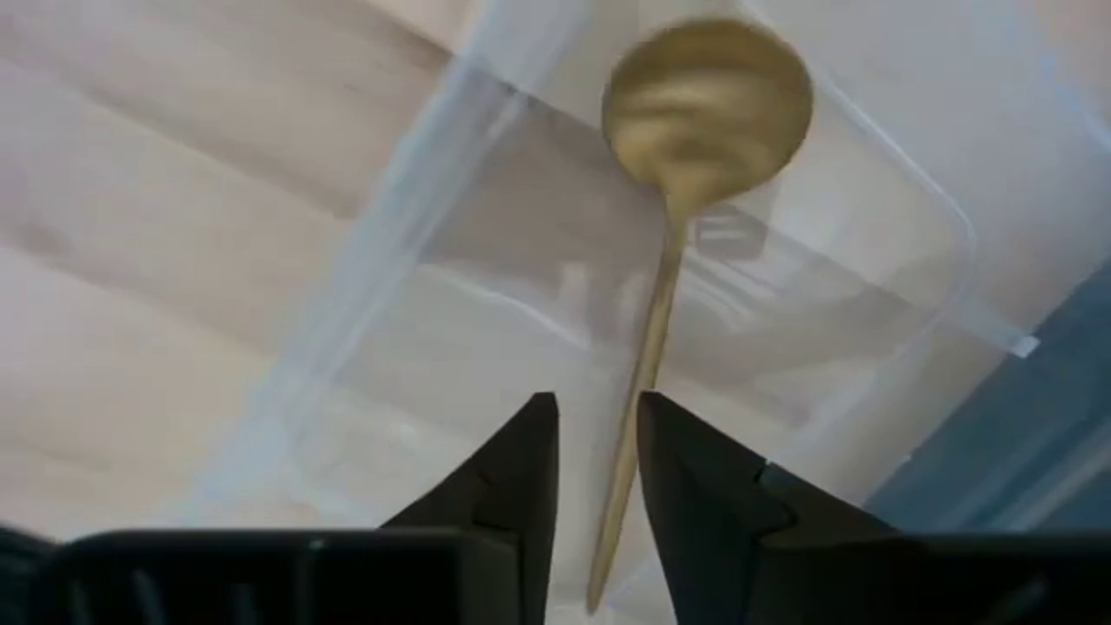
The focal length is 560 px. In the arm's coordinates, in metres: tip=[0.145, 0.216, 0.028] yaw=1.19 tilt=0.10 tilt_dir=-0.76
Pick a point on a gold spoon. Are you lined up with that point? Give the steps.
Gold spoon: pixel (707, 106)
Going straight down, the gripper lands at: (599, 323)
Error right in the picture ≈ 0.019 m
Error up in the picture ≈ 0.053 m
Picture right, in the arm's axes = (cos(yaw), sin(yaw)) = (cos(1.19), sin(1.19)) = (0.372, 0.928)
Picture up, in the arm's axes = (-sin(yaw), cos(yaw)) = (-0.928, 0.372)
Move = error right × picture right + error up × picture up = 0.019 × (0.372, 0.928) + 0.053 × (-0.928, 0.372) = (-0.042, 0.037) m
Target = tip + move = (0.145, 0.216) + (-0.042, 0.037) = (0.103, 0.253) m
Length of the move = √((-0.042)² + 0.037²) = 0.056 m
Lined up (within 0.02 m)? 0.056 ≥ 0.02, so no
